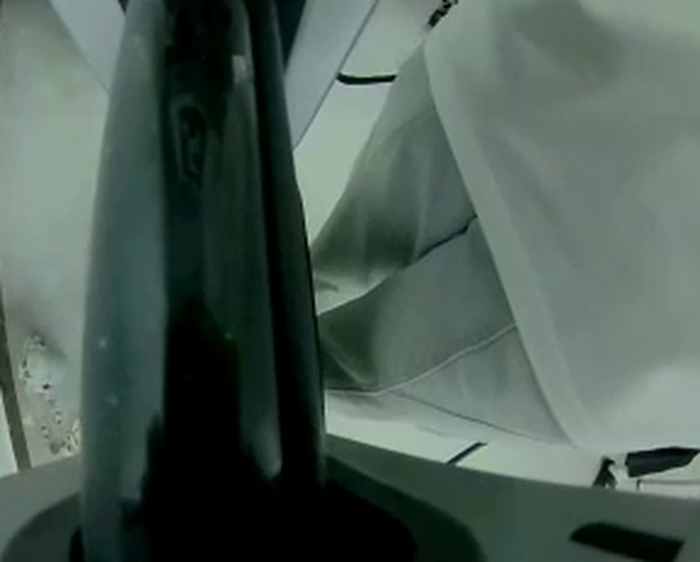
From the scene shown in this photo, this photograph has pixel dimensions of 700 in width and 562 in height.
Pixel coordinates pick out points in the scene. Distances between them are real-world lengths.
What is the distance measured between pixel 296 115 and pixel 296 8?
32 millimetres

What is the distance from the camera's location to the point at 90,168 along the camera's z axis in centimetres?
88.7

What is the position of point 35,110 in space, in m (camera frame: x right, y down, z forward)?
(-0.987, -0.565, 0.823)

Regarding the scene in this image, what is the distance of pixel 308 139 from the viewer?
1301 mm

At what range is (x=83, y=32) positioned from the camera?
0.221 ft

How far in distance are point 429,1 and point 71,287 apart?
104.93 inches

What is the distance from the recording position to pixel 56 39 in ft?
2.983

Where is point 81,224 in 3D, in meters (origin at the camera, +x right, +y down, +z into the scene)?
(-0.744, -0.157, 0.838)

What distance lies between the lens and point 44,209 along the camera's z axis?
31.03 inches

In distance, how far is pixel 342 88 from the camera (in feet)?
4.774

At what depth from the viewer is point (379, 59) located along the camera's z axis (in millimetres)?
1646

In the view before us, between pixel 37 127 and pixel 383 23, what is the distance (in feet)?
5.887

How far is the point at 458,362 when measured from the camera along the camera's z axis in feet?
0.895

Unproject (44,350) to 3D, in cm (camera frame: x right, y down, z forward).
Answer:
(-61.3, 16.1, 58.2)

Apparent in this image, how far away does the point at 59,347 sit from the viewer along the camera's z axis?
29.09 inches
